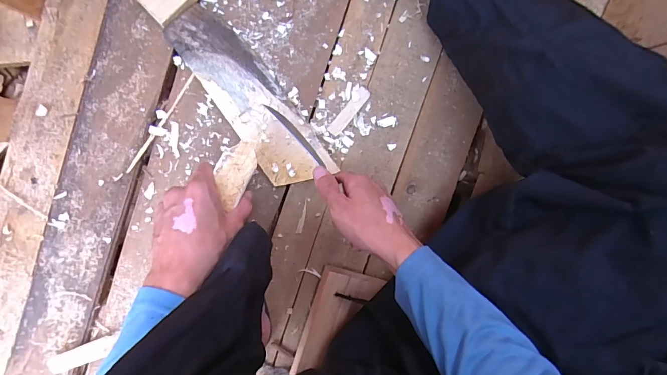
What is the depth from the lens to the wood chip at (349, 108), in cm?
51.4
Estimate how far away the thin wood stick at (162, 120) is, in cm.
48.6
